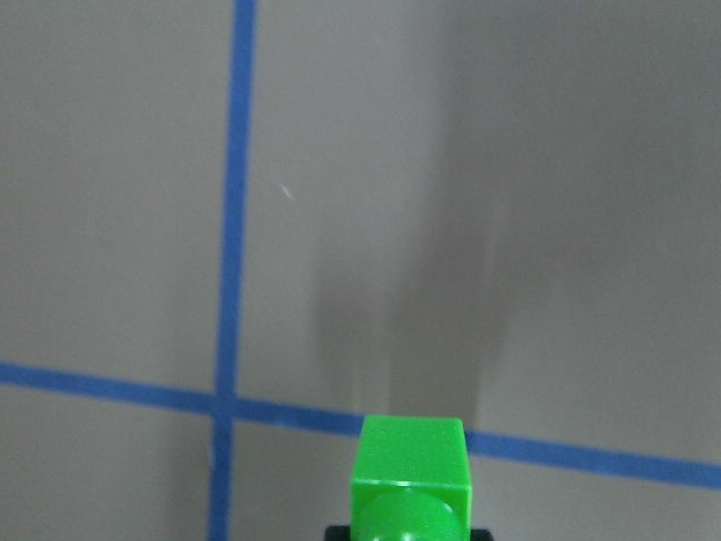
The distance from the camera to the spot at pixel <28, 95> is 24 cm.
In the depth comparison of the spot at pixel <492, 24> and the spot at pixel <84, 383>, the closer one is the spot at pixel <492, 24>.
The spot at pixel <208, 104> sits 23 cm from the camera.
Seen from the camera, the spot at pixel <586, 446> lies at a depth of 21 cm.
The range from the camera to the spot at pixel <452, 407> is 22 cm.
The spot at pixel <418, 163> appears at a camera distance of 21 cm.
A straight line from the spot at pixel <84, 383> to the spot at pixel <28, 95> would be 13 cm long.
